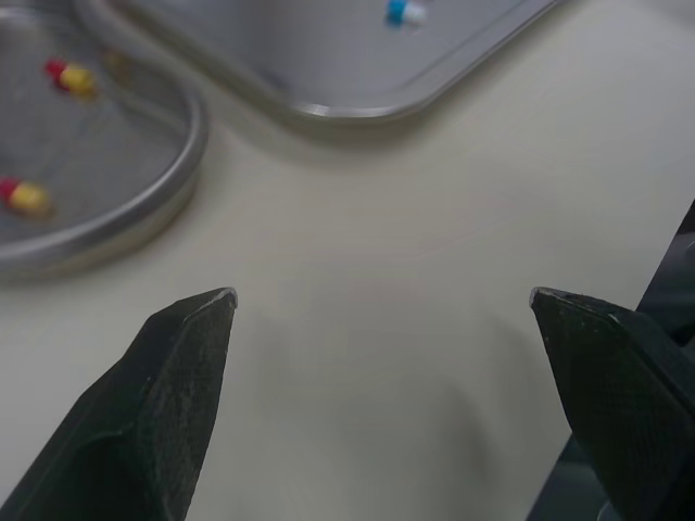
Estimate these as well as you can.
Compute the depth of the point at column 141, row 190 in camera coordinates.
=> 0.128 m
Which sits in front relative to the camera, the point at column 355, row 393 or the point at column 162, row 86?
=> The point at column 355, row 393
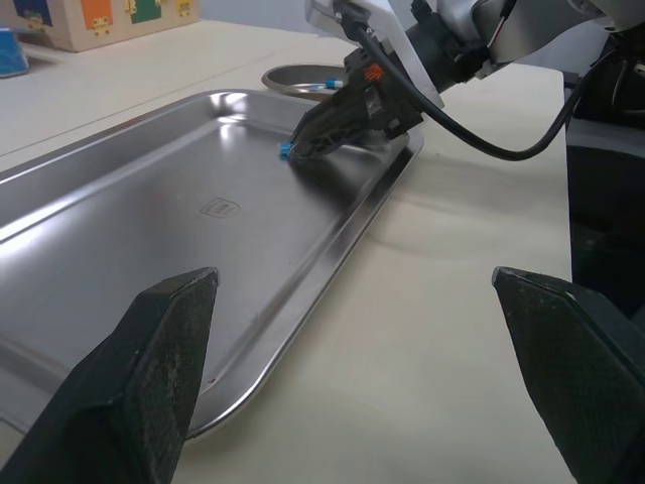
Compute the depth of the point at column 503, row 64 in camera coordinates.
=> 0.267 m
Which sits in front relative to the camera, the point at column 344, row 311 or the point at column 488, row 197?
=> The point at column 344, row 311
